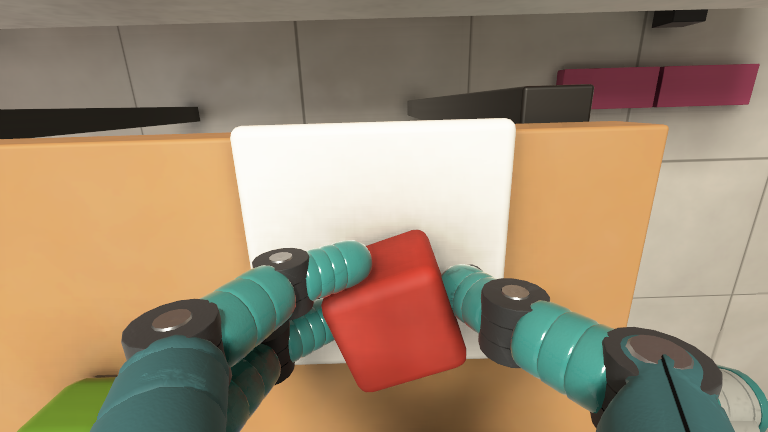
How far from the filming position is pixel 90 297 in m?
0.161

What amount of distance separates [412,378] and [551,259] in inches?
3.35

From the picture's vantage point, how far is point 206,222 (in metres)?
0.150

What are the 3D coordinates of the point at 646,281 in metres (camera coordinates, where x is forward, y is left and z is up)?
(1.010, -0.756, -0.189)

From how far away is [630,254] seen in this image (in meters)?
0.158

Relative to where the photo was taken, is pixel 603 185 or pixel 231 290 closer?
pixel 231 290

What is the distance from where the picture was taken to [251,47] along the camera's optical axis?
809 mm

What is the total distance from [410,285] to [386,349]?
0.079ft

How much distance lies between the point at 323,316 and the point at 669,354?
0.087 metres

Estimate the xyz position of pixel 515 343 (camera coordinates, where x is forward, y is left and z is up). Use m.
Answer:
(0.091, -0.034, -0.033)

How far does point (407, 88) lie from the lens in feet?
2.761

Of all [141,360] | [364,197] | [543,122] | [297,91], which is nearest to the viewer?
[141,360]

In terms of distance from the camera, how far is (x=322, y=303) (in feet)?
0.370

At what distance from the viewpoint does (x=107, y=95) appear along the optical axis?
83.6cm

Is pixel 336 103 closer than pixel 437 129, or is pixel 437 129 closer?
pixel 437 129

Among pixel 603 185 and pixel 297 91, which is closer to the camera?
pixel 603 185

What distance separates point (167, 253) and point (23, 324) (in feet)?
0.268

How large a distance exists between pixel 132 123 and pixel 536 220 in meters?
0.711

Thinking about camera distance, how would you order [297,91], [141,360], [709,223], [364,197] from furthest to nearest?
[709,223], [297,91], [364,197], [141,360]

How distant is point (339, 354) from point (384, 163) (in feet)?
0.296

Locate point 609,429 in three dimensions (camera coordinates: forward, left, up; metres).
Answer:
(0.062, -0.040, -0.038)

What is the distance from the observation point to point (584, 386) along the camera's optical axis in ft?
0.253

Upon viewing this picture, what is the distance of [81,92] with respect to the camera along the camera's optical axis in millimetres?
833
